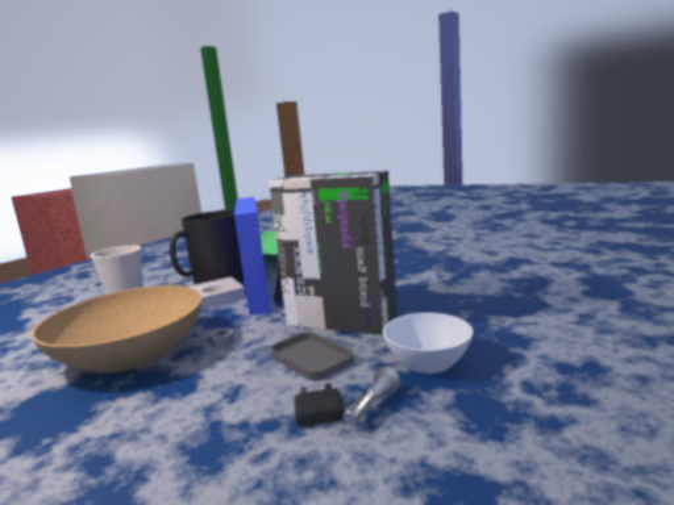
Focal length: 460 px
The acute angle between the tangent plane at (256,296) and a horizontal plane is 90 degrees.
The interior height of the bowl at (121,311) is 5.0 cm.
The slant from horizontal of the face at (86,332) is 44 degrees.
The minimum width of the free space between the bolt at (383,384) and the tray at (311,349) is 4.8 cm.
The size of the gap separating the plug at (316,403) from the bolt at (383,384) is 0.5 cm.
